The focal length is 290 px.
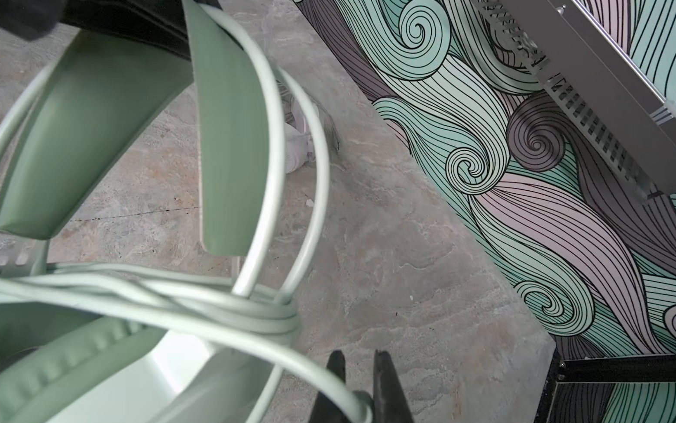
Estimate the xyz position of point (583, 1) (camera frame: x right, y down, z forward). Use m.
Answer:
(0.373, -0.299, 0.406)

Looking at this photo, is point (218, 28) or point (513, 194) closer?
point (218, 28)

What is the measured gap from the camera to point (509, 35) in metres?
0.368

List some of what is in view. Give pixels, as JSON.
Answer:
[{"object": "cable", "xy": [354, 408]}]

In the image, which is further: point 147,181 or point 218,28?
point 147,181

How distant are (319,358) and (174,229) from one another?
27.1cm

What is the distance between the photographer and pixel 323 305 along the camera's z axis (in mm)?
473

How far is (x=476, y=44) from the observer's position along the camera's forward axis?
0.536m

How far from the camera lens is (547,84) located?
0.355 metres

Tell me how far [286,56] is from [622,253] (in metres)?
0.778

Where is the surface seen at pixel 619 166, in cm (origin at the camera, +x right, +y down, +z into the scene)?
(35.2, -5.3, 33.8)

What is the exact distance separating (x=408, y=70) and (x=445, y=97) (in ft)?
0.357

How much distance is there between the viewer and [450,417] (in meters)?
0.481

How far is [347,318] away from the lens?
1.573ft

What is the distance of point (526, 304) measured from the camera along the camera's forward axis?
2.175 feet

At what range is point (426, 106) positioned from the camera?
2.165ft

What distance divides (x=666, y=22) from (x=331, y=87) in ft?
1.885

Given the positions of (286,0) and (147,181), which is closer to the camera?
(147,181)
